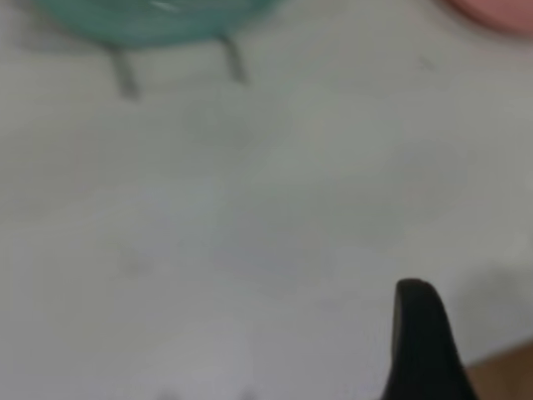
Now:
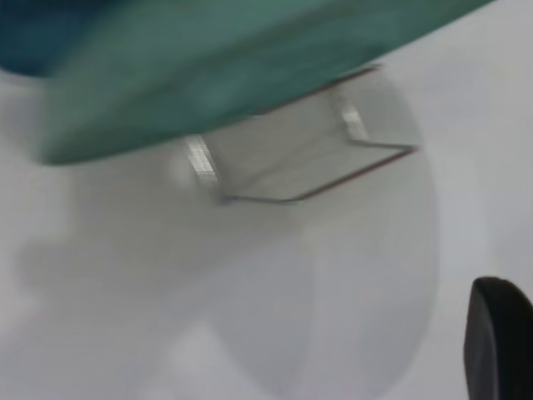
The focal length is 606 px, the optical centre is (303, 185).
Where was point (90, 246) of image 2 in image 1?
[20, 105]
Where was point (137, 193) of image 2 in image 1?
[65, 77]
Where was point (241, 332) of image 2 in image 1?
[125, 192]
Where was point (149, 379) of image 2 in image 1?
[40, 213]
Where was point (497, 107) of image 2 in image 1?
[350, 75]
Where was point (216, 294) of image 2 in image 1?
[110, 160]
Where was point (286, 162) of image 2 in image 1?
[182, 79]
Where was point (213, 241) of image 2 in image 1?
[116, 121]
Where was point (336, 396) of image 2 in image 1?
[198, 261]
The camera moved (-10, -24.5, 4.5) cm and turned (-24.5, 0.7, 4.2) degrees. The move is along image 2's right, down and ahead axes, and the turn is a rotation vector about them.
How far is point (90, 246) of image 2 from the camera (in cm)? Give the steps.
In image 1: (20, 105)
Lens distortion: small
Corrected for the turn = (20, 105) rotated by (24.5, -0.7, -4.2) degrees = (-52, -168)
Parallax in y = -168 - 246 = -414 px
Pixels from centre = -168 - 185 = -353 px
Depth = (focal length · move down - pixels from centre · move ahead) / parallax = (606 · (-24.5) - (-353) · 4.5) / (-414) = (-14847 - (-1588.5)) / (-414) = -13258.5 / (-414) = 32.0 cm
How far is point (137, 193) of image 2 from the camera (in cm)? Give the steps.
In image 1: (65, 77)
Lens distortion: small
Corrected for the turn = (65, 77) rotated by (24.5, -0.7, -4.2) degrees = (-9, -211)
Parallax in y = -211 - 193 = -404 px
Pixels from centre = -211 - 185 = -396 px
Depth = (focal length · move down - pixels from centre · move ahead) / parallax = (606 · (-24.5) - (-396) · 4.5) / (-404) = (-14847 - (-1782)) / (-404) = -13065 / (-404) = 32.3 cm
